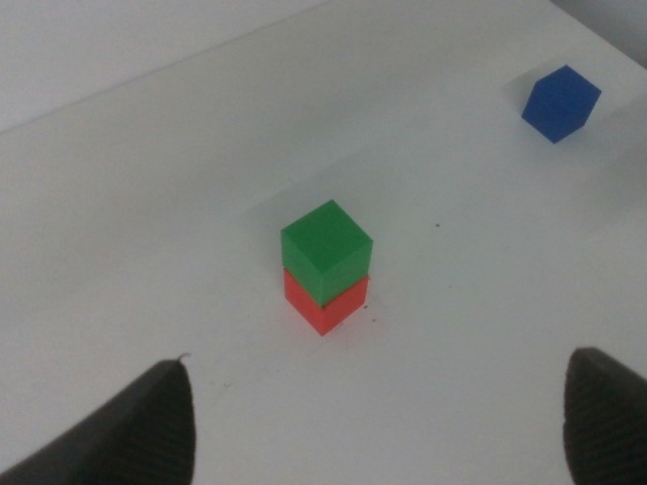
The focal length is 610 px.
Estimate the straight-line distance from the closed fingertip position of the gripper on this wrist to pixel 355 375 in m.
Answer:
0.395

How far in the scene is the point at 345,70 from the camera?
28.48 inches

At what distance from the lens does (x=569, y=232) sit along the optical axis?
1.942 ft

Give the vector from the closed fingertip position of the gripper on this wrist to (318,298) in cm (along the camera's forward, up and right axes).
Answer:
(35.1, -1.2, -1.4)

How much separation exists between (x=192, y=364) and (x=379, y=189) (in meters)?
0.251

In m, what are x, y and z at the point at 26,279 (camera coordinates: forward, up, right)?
(0.554, -0.033, -0.260)

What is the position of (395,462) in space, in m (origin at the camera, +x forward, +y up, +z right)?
(0.466, -0.169, 0.055)

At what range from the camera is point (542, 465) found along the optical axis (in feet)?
1.528

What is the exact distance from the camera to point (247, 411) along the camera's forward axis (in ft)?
1.599

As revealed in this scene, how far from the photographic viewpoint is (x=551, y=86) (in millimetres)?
627

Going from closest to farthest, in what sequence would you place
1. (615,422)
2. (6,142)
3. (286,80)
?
(615,422) < (6,142) < (286,80)

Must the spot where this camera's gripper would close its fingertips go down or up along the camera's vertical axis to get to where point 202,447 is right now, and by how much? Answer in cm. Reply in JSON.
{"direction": "down", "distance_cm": 12.5}

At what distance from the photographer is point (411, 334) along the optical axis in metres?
0.528

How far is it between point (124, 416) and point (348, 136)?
0.589 metres

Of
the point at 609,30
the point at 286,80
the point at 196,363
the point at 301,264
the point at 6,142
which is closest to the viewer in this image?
the point at 301,264

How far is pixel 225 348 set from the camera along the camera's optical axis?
1.699 feet

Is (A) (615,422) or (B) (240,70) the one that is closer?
(A) (615,422)

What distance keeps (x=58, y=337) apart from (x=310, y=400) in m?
0.216

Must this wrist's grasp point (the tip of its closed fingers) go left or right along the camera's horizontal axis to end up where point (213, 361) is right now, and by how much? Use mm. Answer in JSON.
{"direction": "left", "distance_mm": 101}

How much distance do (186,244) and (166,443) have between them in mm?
488

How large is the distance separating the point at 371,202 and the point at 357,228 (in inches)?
6.31

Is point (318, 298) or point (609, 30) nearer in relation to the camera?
point (318, 298)

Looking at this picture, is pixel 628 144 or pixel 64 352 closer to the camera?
pixel 64 352

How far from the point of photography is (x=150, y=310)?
53.8cm

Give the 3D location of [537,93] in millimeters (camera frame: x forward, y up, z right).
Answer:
(639, 158, 227)

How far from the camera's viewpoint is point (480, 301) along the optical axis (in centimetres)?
54.7

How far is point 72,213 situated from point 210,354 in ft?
0.681
